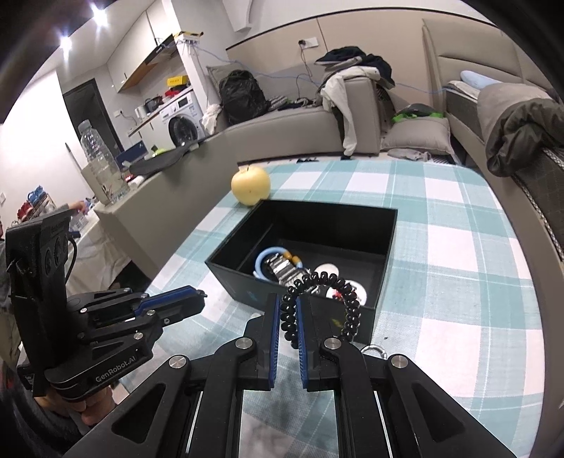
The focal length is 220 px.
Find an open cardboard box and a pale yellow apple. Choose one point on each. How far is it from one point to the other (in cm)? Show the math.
Open cardboard box: pixel (310, 225), depth ~ 27.3 cm
Pale yellow apple: pixel (250, 185), depth ~ 37.6 cm
Difference across the image ~ 12.7 cm
Depth difference = 37.6 - 27.3 = 10.3 cm
Distance = sqrt(difference across the image**2 + depth difference**2) = sqrt(12.7**2 + 10.3**2) = 16.4 cm
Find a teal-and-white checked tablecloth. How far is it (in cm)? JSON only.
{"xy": [458, 253], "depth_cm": 21.4}
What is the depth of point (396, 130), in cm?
116.3
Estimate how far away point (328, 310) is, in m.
0.16
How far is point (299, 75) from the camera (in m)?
1.38
